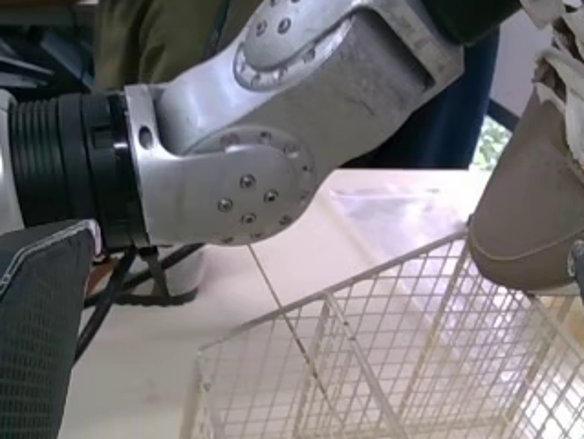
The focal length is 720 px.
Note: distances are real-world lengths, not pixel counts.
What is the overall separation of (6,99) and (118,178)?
0.048 m

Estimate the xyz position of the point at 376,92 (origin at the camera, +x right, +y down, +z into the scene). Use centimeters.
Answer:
(2.8, -4.2, 23.8)

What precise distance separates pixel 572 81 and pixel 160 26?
0.712 metres

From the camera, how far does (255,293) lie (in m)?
0.555

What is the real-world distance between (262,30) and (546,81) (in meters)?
0.103

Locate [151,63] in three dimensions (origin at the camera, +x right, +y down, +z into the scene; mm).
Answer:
(-174, -193, 892)

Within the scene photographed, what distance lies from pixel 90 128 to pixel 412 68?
4.37 inches

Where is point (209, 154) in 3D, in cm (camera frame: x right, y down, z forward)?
(-2.8, -2.2, 24.7)

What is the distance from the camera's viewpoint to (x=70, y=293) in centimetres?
9.5

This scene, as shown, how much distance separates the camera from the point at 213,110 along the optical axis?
0.245 meters

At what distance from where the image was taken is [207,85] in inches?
9.90

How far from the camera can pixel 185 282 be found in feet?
1.703

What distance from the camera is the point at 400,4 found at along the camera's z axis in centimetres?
22.0

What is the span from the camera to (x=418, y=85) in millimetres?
241

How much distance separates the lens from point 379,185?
746 mm

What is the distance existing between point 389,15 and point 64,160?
11.7cm

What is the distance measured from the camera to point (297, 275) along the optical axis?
1.918ft

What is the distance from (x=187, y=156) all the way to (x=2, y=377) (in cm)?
18.1
